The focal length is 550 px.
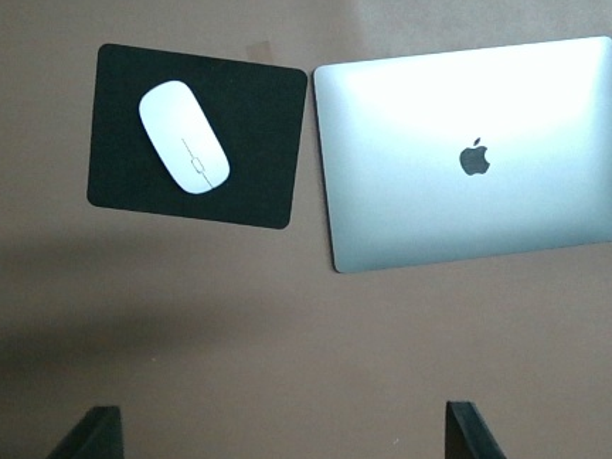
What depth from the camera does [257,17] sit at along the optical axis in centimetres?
52.9

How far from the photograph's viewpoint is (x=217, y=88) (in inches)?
21.27

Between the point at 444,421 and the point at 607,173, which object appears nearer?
the point at 607,173

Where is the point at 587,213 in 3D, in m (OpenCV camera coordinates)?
(0.294, -0.017, 0.562)

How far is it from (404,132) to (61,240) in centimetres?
36.6

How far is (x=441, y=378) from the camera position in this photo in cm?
59.9

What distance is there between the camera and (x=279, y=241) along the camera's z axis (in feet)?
1.870

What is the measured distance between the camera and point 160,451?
2.006 ft

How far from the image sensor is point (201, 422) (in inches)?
23.85

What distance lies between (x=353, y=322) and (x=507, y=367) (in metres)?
0.178

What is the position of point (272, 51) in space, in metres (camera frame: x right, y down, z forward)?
(-0.033, -0.175, 0.535)

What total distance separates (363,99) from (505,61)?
0.482 ft

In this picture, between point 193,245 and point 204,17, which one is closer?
point 204,17

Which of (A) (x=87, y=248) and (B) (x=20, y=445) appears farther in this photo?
(B) (x=20, y=445)

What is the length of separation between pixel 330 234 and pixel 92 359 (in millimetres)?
285

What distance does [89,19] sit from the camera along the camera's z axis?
0.529 m

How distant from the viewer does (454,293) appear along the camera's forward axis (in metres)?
0.581

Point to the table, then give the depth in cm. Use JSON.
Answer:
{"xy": [284, 445], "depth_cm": 61.2}
